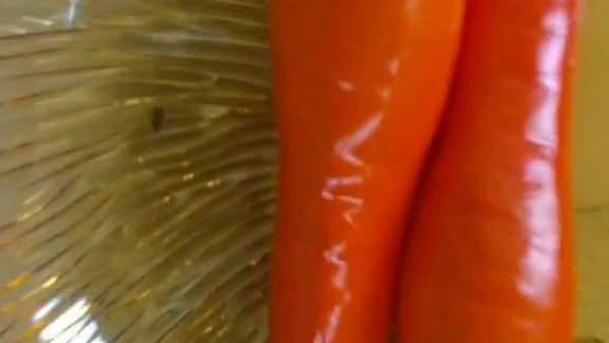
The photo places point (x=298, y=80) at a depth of 19.9 centimeters.
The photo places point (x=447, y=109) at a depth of 20.3 centimeters.
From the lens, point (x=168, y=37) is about 21.2 centimeters away.
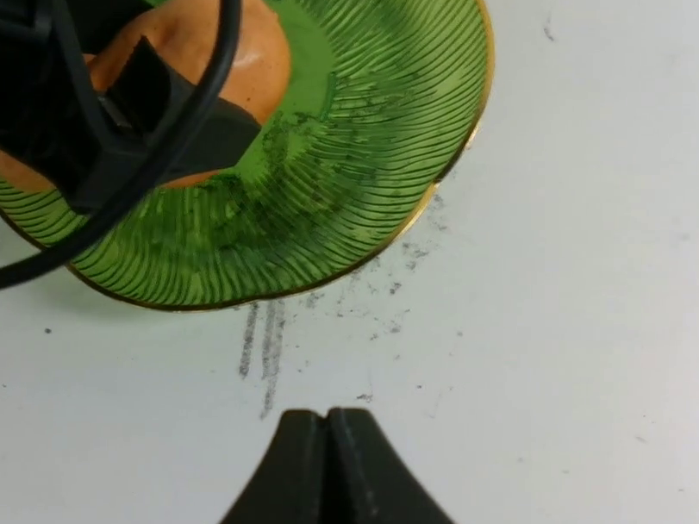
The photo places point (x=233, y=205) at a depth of 38.6 centimeters.
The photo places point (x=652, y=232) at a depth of 37.5 centimeters.
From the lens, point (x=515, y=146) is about 38.7 centimeters away.
